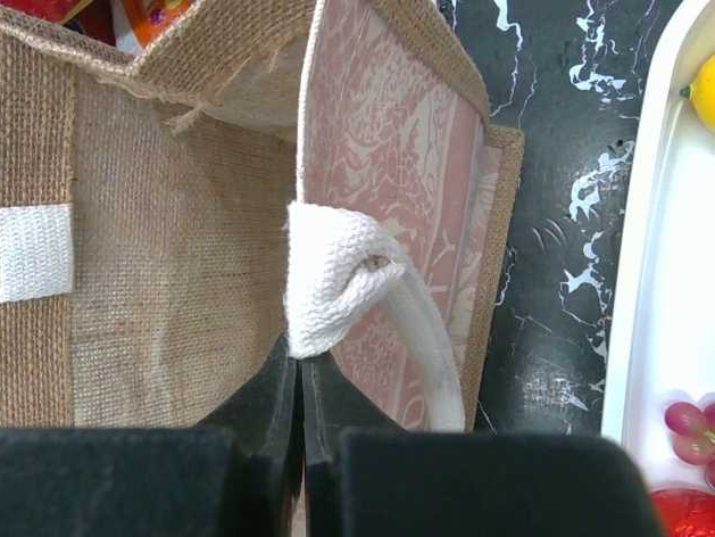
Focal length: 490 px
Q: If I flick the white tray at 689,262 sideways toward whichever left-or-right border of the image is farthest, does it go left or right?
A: Left
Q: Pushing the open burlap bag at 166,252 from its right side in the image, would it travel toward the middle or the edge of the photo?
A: The edge
